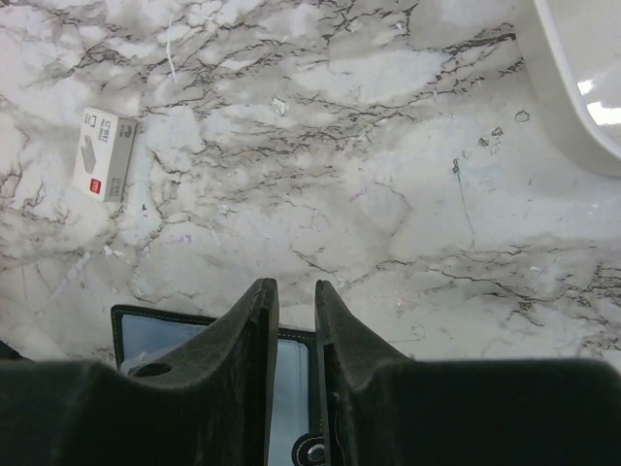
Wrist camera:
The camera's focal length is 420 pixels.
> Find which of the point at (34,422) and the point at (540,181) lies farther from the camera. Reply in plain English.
The point at (540,181) sits farther back.
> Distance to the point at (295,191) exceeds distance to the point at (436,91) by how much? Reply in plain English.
by 3.3 cm
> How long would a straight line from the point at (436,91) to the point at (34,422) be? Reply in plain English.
Roughly 20.4 cm in a straight line.
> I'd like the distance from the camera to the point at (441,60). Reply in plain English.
Estimated at 19.7 cm.
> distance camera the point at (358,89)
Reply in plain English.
Somewhere near 21.3 cm.
